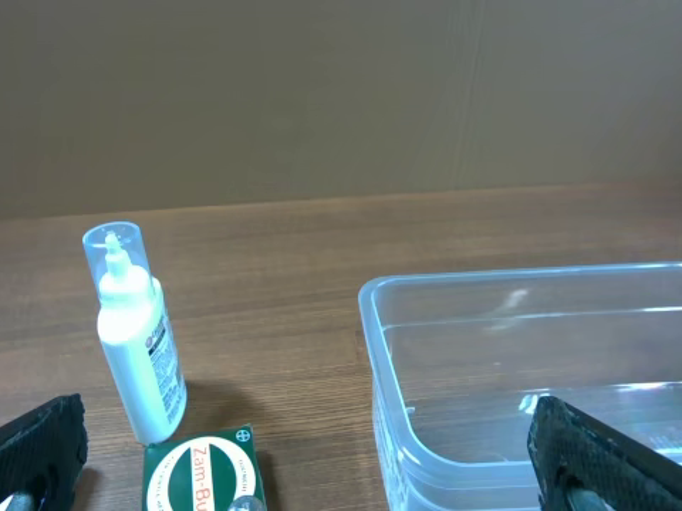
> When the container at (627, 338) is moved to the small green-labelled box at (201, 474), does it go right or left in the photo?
Left
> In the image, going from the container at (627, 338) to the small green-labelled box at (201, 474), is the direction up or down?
Down
